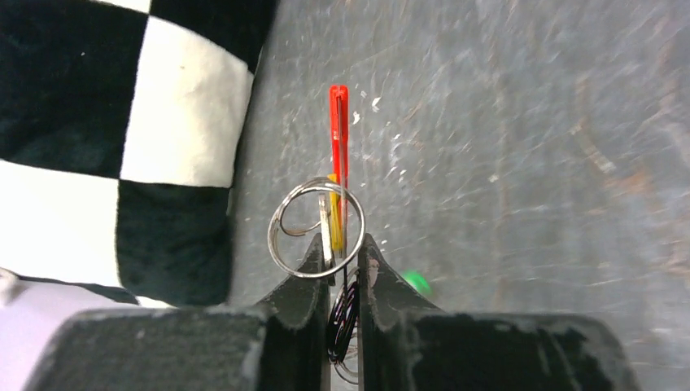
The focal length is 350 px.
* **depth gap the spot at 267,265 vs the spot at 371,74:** 8.3 cm
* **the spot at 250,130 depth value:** 44.6 cm
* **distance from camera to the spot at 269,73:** 42.7 cm
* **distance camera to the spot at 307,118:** 37.4 cm
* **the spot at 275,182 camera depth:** 40.4 cm
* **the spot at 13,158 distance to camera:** 31.2 cm
